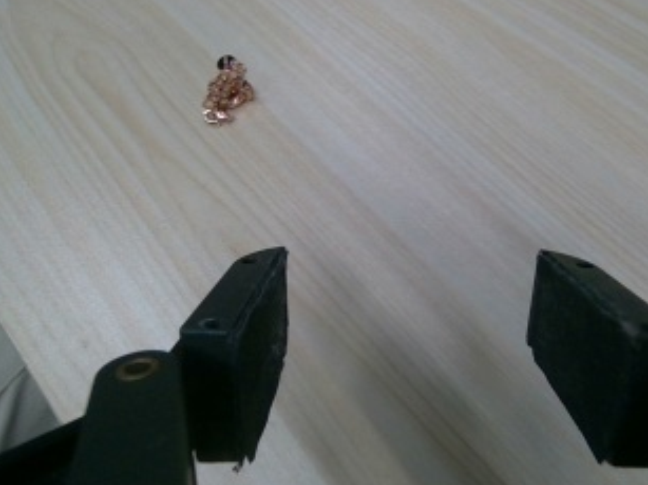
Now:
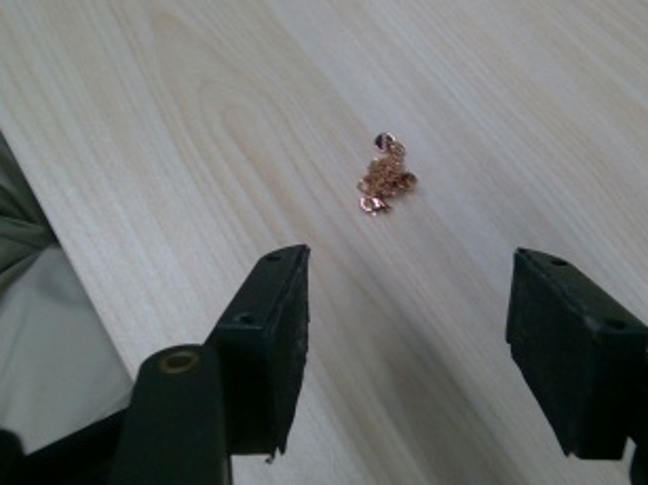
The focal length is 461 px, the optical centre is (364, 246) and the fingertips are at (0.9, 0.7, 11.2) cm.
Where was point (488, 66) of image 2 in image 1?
out of view
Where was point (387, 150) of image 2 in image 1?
[228, 69]
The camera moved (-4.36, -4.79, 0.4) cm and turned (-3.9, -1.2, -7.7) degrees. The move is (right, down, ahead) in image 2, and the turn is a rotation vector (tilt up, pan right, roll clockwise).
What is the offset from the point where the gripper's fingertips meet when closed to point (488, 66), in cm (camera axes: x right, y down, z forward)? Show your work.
Match in image 1: out of view, so can't triangulate
Depth by eye ≈ 16.4 cm
Right of the camera = (x − centre x) × depth / focal length = (488 − 364) × 16.4 / 461 = 4.4 cm
Down from the camera = (y − centre y) × depth / focal length = (66 − 246) × 16.4 / 461 = -6.4 cm
Offset = (right, down, depth) − fingertips = (4.4, -6.4, 16.4) − (0.9, 0.7, 11.2) = (3.5, -7.1, 5.2) cm
Would closing now pinch that exact spot? no
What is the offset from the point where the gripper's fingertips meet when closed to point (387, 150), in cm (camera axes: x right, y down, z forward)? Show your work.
Match in image 1: (228, 69)
Lens distortion: small
Corrected for the turn = (228, 69) rotated by (3.9, 1.2, 7.7) degrees = (262, 17)
Parallax in y = 17 − 150 = -133 px
Pixels from centre = 17 − 246 = -229 px
Depth = (focal length × move down − pixels from centre × move ahead) / parallax = (461 × (-4.79) − (-229) × 0.4) / (-133) = (-2208.19 − (-91.6)) / (-133) = -2116.59 / (-133) = 15.9 cm
Right of the camera = (x − centre x) × depth / focal length = (387 − 364) × 15.9 / 461 = 0.8 cm
Down from the camera = (y − centre y) × depth / focal length = (150 − 246) × 15.9 / 461 = -3.3 cm
Offset = (right, down, depth) − fingertips = (0.8, -3.3, 15.9) − (0.9, 0.7, 11.2) = (-0.1, -4.0, 4.7) cm
Would closing now pinch that exact spot? no
